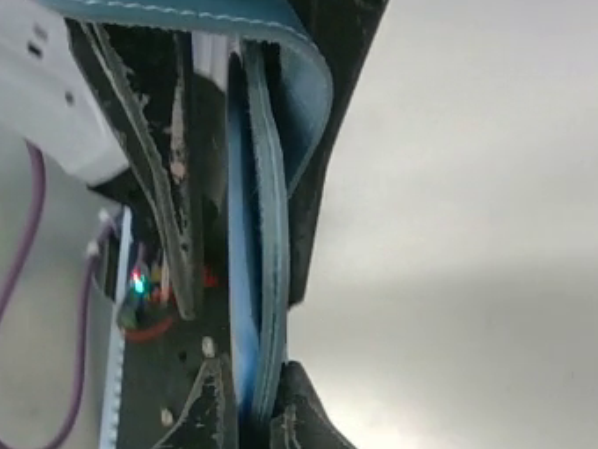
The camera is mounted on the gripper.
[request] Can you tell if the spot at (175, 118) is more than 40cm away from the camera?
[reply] no
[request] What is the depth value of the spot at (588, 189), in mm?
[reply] The camera is 477mm from the spot at (588, 189).
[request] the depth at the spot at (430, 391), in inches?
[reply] It's roughly 17.6in from the lens.
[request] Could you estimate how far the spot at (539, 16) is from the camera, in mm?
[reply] Around 547mm.
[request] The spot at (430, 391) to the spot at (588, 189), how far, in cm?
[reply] It comes to 15.9cm.
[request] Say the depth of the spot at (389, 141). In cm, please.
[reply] It's 53.8cm away.
